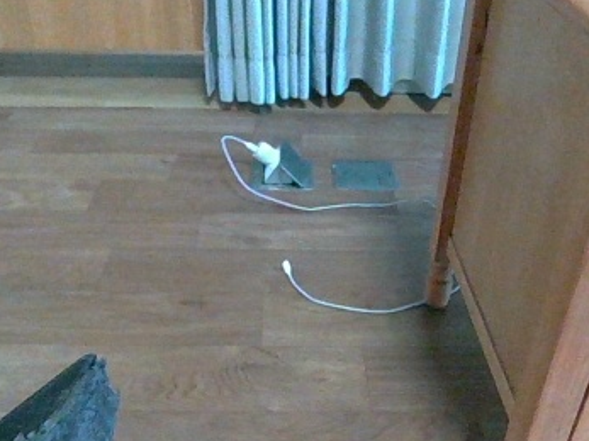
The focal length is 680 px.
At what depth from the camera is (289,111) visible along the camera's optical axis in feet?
5.159

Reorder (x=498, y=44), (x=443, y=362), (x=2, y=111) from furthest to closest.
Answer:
(x=2, y=111) > (x=443, y=362) > (x=498, y=44)

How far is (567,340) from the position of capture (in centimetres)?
49.0

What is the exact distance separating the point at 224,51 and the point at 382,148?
1.313ft

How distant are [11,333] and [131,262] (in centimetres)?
20.8

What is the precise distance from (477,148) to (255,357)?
0.385m

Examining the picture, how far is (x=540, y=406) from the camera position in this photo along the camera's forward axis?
1.751 feet

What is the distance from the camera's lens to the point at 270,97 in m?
1.553

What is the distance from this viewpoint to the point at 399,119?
5.088 ft

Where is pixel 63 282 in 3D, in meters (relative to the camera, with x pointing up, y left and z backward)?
(-0.092, 0.339, -1.006)

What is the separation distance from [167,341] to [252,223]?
0.312 m

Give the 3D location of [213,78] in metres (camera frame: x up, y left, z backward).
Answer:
(0.313, 0.179, -1.523)

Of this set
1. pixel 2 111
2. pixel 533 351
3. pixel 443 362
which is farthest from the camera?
pixel 2 111

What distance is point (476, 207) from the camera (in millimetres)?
759

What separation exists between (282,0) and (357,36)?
0.644 feet

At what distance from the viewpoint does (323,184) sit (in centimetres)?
128.0

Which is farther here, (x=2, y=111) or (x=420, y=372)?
(x=2, y=111)

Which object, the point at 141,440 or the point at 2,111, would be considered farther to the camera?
the point at 2,111

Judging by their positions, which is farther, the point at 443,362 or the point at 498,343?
the point at 443,362

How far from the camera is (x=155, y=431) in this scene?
0.773 metres

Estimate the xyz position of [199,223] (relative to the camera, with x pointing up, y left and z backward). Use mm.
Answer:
(-5, 159, -1151)

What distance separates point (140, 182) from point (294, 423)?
0.639 m

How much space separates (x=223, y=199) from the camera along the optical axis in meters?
1.220
